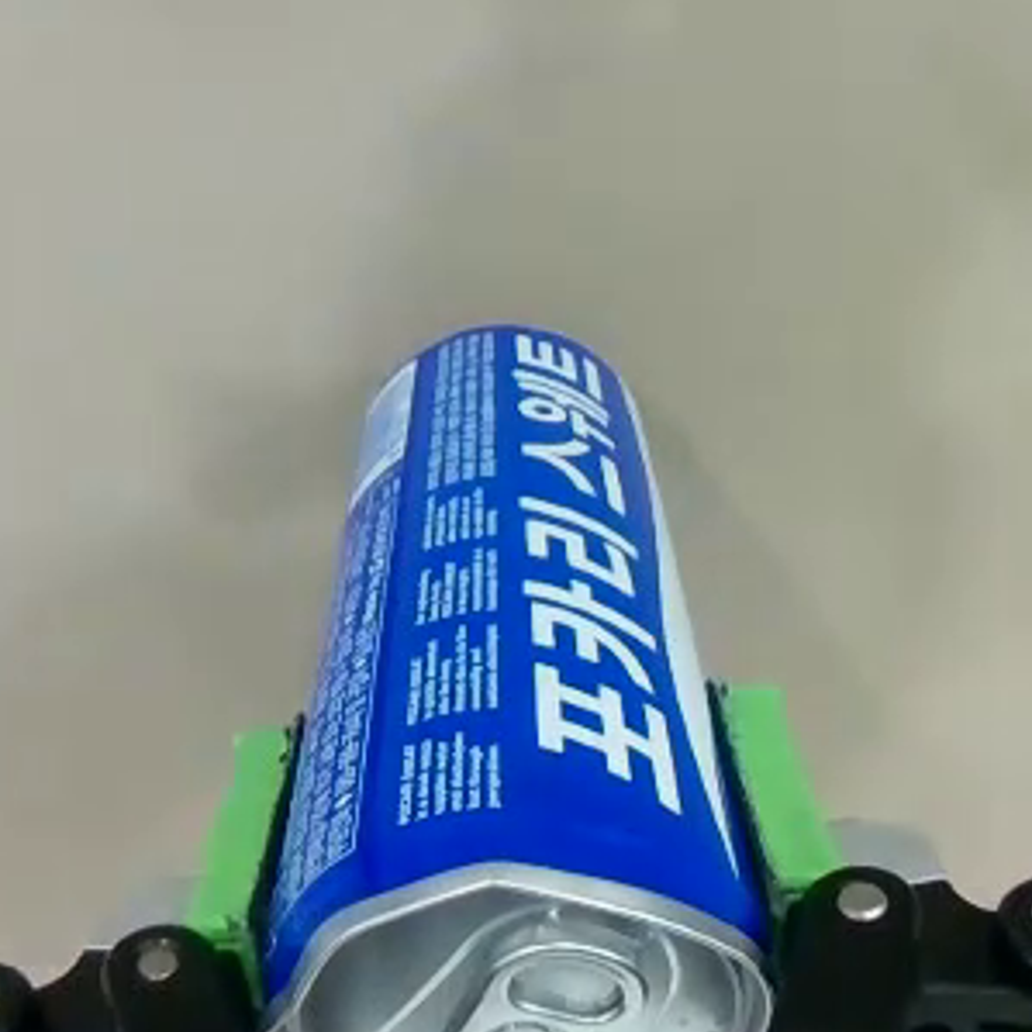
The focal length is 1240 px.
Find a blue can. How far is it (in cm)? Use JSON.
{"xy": [519, 919], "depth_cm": 10.8}
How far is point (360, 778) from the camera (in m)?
0.12
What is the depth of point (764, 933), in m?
0.11
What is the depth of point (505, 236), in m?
0.24
